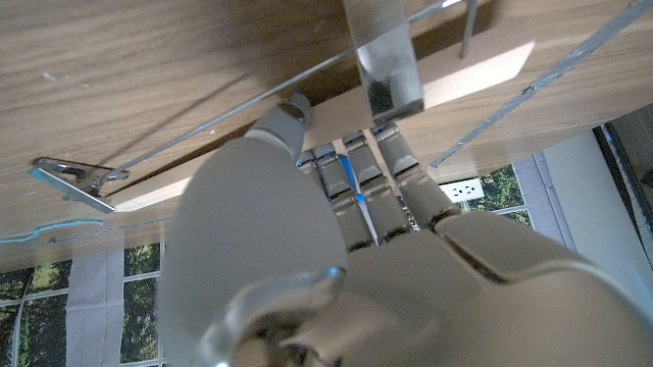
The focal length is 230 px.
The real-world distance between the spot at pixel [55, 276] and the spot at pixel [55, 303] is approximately 67 millimetres.
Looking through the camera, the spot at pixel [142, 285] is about 636 millimetres away.
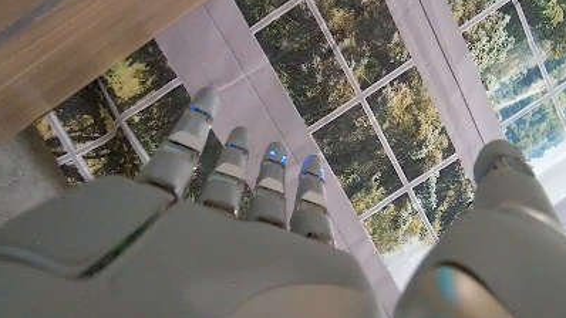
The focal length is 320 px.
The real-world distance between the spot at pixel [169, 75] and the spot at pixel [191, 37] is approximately 74 millimetres.
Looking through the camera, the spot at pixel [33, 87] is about 470 millimetres away.
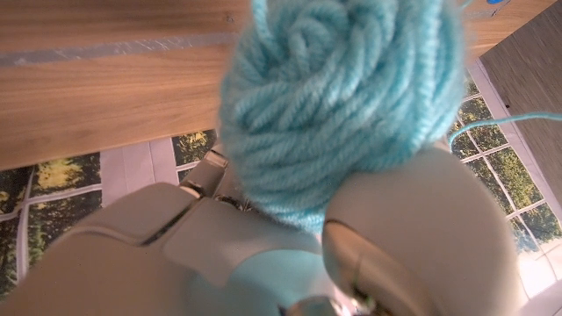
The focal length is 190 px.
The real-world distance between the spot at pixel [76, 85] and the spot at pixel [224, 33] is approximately 228 millimetres.
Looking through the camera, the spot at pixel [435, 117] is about 60 millimetres away.
